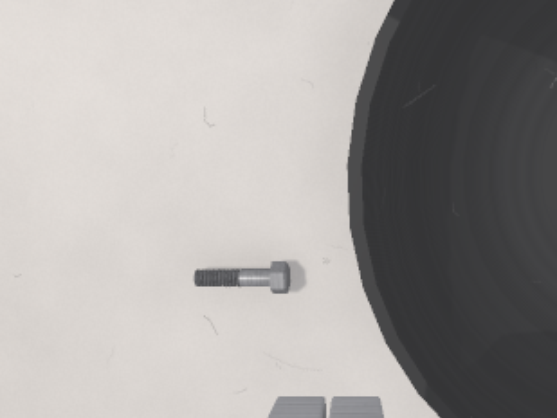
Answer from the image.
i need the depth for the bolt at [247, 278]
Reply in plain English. Depth: 21.6 cm.
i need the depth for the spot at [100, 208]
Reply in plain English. Depth: 22.8 cm.
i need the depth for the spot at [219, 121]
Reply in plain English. Depth: 21.8 cm.
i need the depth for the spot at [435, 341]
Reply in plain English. Depth: 18.1 cm.
